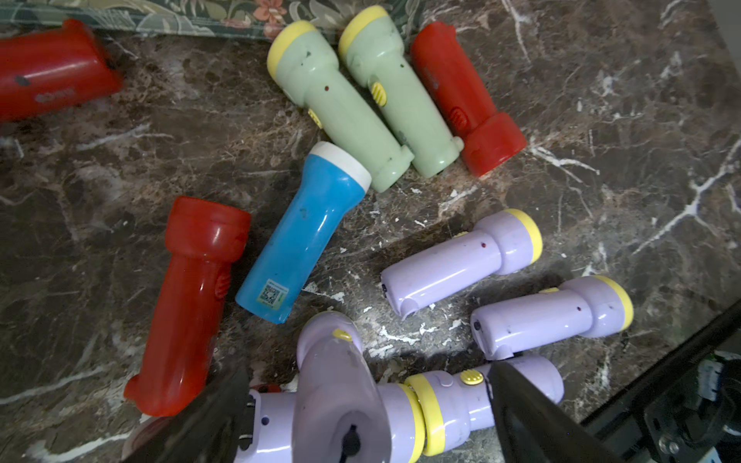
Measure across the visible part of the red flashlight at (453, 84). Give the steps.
True size: about 11.9 cm
Endpoints: (420, 32), (502, 162)
Size in pixels = sqrt((502 - 420)^2 + (162 - 32)^2) = 154 px
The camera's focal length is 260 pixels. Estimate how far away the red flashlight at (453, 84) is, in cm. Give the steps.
Distance = focal length * true size / size in pixels = 260 * 11.9 / 154 = 20.1 cm
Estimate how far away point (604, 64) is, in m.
0.283
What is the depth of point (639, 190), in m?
0.276
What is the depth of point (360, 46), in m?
0.187
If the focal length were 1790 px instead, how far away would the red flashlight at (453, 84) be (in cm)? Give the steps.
Distance = focal length * true size / size in pixels = 1790 * 11.9 / 154 = 138.3 cm
